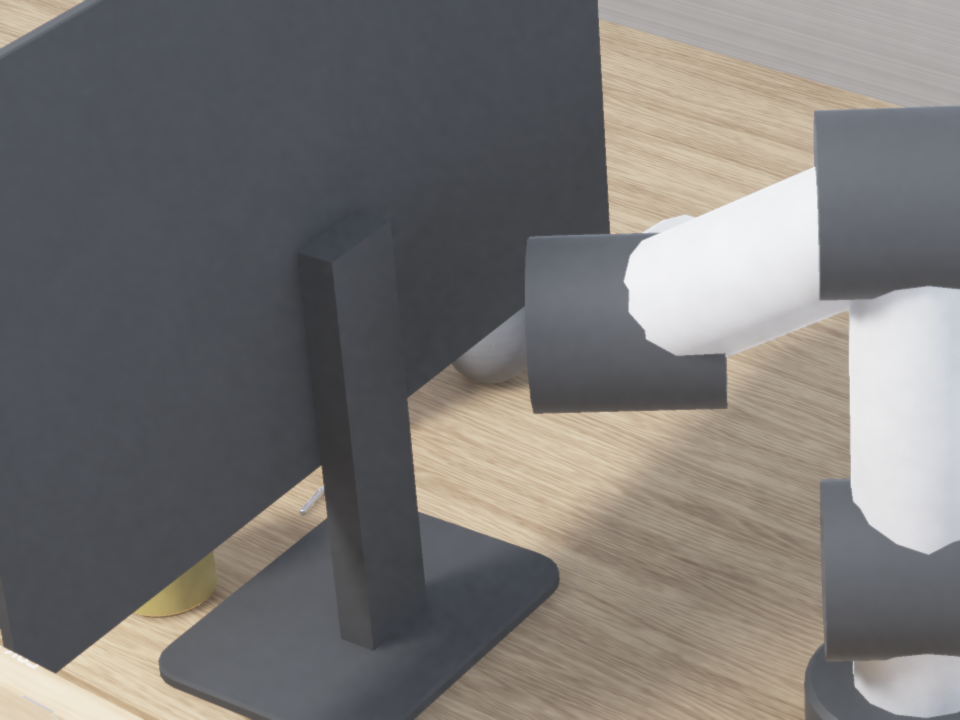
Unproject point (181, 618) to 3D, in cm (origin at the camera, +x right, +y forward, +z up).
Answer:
(-18.6, 193.4, -16.1)

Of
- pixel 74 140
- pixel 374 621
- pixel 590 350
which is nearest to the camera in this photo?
pixel 74 140

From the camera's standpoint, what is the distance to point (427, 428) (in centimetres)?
210.4

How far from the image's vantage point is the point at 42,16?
272.7 centimetres

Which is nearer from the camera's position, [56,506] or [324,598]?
[56,506]

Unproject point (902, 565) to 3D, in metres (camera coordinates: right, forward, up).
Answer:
(0.230, 1.688, -0.112)

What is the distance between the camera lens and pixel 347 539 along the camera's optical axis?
6.035 ft

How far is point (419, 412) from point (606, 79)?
0.518m

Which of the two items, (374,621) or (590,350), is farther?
(374,621)

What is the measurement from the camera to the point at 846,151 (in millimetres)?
1600

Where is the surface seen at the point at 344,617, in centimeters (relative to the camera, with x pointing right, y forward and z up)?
(-8.2, 187.5, -15.6)

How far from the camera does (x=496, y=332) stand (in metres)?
2.105

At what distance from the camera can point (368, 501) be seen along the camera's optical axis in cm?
182.7

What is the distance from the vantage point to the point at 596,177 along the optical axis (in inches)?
78.76

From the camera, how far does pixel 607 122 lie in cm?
247.6

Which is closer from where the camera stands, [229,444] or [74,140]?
[74,140]

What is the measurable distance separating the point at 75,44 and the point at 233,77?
0.434 ft

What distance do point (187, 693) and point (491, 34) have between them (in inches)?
17.16

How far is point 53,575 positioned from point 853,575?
432mm

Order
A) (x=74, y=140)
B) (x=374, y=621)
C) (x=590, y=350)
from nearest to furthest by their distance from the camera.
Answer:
(x=74, y=140) < (x=590, y=350) < (x=374, y=621)

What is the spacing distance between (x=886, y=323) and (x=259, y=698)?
0.458 meters

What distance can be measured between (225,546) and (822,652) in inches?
16.41

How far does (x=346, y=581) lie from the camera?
1.858 meters
